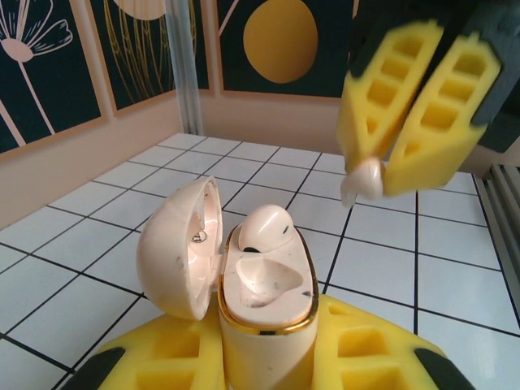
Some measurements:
Q1. Starting from the cream earbud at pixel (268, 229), which way in the image do you go to reach the cream-white rounded plastic charging case at pixel (268, 294): up or down?
A: up
B: down
A1. B

Q2. Robot gripper fingers open to 3.1 cm: is the cream earbud narrow enough to fit between them?
A: Yes
B: No
A2. A

